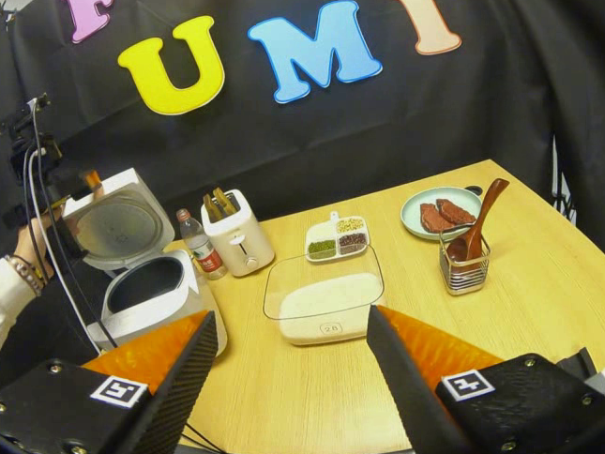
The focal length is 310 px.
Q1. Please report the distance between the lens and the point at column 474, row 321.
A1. 17in.

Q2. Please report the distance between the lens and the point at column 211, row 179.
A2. 36in.

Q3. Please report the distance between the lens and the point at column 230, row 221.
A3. 26in.

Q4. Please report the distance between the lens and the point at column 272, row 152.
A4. 35in.

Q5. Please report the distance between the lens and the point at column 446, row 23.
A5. 26in.

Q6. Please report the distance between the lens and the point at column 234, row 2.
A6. 24in.

